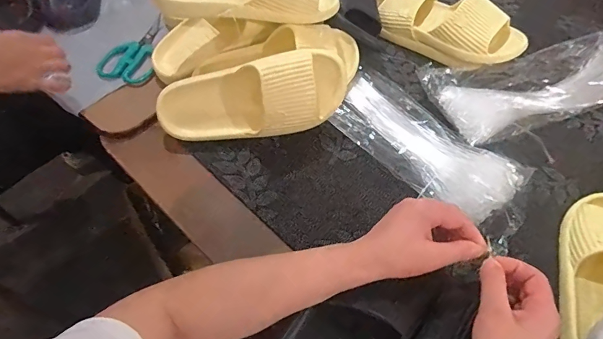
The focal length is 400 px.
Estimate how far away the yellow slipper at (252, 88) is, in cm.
52.7
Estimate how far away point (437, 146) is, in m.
0.54
